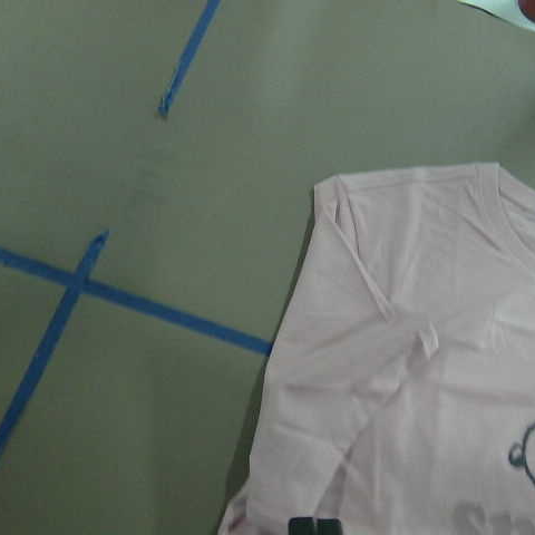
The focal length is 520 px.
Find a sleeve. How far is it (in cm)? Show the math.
Position in the image: (343, 353)
Endpoints: (274, 347), (400, 382)
Span in the image = sqrt((400 - 274)**2 + (382 - 347)**2) = 131 px
Actual span ~ 9.2 cm
Depth = focal length * actual span / span in the image = 520 * 9.2 / 131 = 36.5 cm
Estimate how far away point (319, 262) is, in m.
0.396
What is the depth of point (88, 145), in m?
0.406
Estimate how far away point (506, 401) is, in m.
0.373
